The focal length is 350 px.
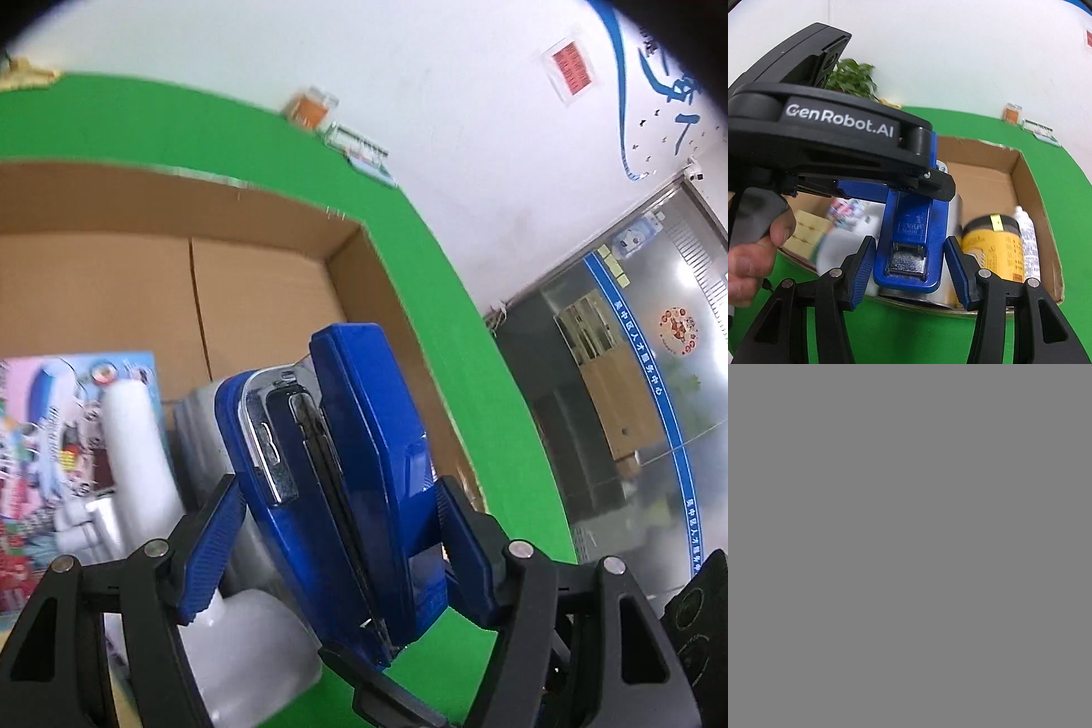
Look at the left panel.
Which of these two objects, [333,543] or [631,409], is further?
[631,409]

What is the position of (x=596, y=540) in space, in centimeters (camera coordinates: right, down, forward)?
(176.7, 125.7, 187.5)

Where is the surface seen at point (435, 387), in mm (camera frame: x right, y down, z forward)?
(64, 21, 309)

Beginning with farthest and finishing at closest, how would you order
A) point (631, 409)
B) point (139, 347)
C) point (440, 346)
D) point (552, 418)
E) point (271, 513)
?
point (552, 418)
point (631, 409)
point (440, 346)
point (139, 347)
point (271, 513)

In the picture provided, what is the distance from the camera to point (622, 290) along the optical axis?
1.812 m

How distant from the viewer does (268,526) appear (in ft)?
0.334

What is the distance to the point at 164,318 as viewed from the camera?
243 mm

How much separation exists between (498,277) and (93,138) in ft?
6.877

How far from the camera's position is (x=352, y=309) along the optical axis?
1.242ft

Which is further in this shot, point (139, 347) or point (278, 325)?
point (278, 325)

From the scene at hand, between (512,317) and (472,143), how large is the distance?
173.4 cm

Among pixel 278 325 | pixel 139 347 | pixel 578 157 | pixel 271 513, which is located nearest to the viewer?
pixel 271 513

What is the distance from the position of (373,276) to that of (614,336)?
7.426 ft

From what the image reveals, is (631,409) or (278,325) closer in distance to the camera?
(278,325)

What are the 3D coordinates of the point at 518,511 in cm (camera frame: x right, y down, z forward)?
(24.2, 22.0, 45.9)

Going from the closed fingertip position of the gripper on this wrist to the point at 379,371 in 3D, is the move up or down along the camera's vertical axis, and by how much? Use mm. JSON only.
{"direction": "up", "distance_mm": 41}

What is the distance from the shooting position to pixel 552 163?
3.673 ft

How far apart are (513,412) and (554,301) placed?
2.018 meters

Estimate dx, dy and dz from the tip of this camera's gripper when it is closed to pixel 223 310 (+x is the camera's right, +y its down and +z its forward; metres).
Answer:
(-0.112, -0.091, 0.157)

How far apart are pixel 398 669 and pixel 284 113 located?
1.033 m

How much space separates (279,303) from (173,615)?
0.306m

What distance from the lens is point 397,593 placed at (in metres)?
0.095

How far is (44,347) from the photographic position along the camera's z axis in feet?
0.531

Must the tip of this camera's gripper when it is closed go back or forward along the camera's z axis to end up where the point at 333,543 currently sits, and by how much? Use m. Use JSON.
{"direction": "back", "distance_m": 0.021}

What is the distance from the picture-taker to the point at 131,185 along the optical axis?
0.681 ft

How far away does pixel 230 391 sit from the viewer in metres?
0.113

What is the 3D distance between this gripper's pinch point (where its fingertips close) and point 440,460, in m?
0.190
